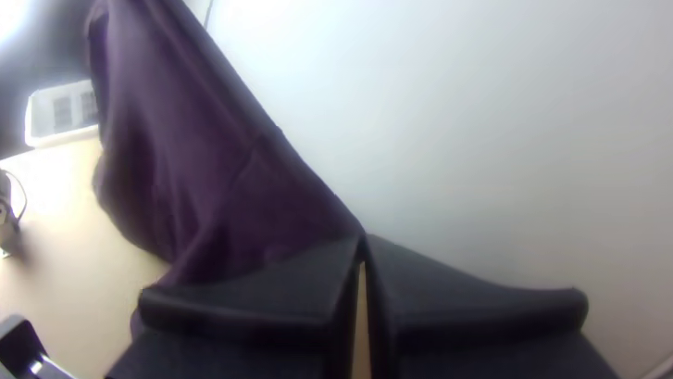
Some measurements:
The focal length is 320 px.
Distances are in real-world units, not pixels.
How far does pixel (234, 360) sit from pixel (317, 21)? approximately 446 millimeters
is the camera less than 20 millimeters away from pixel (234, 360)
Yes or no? no
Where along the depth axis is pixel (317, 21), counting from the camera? approximately 402 millimeters
